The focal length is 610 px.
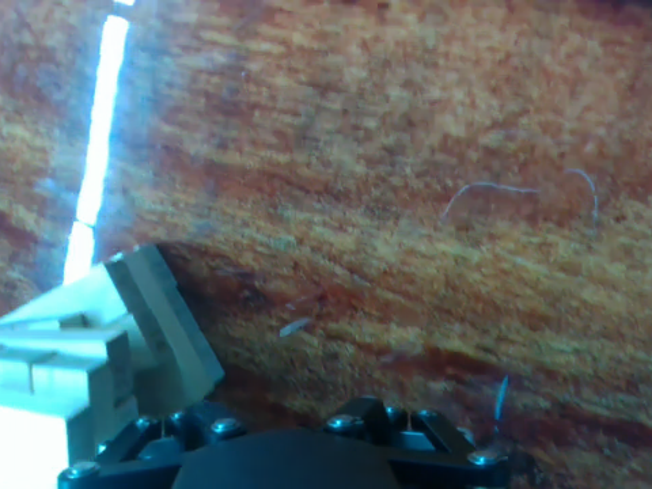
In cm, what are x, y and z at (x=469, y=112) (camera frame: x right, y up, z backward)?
(5.7, 5.3, -24.8)

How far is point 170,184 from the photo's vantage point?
29.0 cm

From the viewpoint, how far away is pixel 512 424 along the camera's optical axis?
26.2 centimetres

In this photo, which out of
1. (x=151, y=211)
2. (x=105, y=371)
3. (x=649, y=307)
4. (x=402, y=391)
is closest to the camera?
(x=105, y=371)

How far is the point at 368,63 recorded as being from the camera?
10.08 inches

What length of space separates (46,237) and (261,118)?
0.441ft

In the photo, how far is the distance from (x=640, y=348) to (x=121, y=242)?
0.234m

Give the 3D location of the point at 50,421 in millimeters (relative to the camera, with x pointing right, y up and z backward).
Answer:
(-90, -58, -199)

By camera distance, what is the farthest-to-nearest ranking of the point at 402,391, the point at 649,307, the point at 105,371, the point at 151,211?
the point at 151,211, the point at 402,391, the point at 649,307, the point at 105,371

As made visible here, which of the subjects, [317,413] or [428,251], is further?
[317,413]

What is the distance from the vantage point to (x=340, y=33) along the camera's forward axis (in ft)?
0.844

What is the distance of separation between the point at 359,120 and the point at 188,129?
0.082m

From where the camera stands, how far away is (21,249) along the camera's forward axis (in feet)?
1.050

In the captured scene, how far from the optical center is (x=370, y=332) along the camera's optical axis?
0.274 metres

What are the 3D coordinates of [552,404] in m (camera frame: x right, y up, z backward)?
(0.092, -0.065, -0.257)

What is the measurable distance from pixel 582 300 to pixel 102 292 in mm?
194

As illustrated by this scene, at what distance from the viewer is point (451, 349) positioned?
0.265 meters

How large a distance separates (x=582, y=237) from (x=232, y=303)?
154 mm

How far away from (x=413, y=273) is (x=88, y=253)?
0.165 meters

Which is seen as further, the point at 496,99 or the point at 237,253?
the point at 237,253

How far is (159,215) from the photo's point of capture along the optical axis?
0.294 meters

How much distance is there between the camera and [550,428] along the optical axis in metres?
0.258
